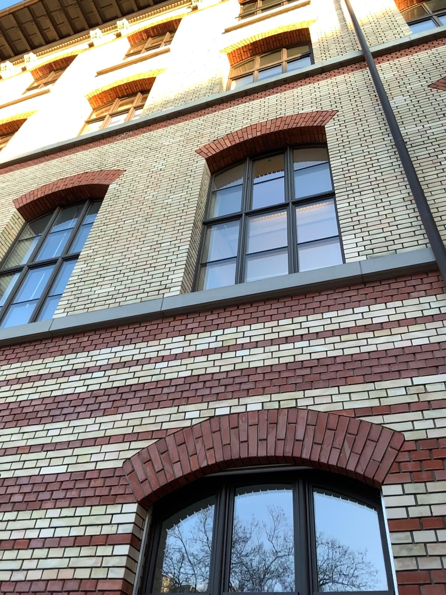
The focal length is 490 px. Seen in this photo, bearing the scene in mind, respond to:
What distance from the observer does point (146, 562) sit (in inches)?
141

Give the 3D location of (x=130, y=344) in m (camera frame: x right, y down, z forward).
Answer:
(-0.90, 0.51, 4.82)

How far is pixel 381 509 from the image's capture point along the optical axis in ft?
10.3

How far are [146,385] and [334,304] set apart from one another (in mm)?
1796

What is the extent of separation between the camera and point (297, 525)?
331 centimetres

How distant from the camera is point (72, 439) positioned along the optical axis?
4168 mm

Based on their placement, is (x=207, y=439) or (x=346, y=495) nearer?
(x=346, y=495)

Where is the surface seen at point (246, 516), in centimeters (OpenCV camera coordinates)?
(22, 208, 459)

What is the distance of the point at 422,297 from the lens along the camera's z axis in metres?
3.96

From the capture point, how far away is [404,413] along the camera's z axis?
337cm

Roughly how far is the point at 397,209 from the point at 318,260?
0.96 meters

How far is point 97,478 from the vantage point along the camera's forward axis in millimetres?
3803

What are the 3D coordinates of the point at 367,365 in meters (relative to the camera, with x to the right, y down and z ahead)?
(1.10, 0.56, 3.75)

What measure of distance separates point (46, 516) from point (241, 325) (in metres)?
2.18

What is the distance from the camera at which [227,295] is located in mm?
4750

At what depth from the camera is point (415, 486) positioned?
119 inches

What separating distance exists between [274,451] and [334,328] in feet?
3.83

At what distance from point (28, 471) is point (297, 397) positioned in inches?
90.8

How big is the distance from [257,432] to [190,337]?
4.11 ft
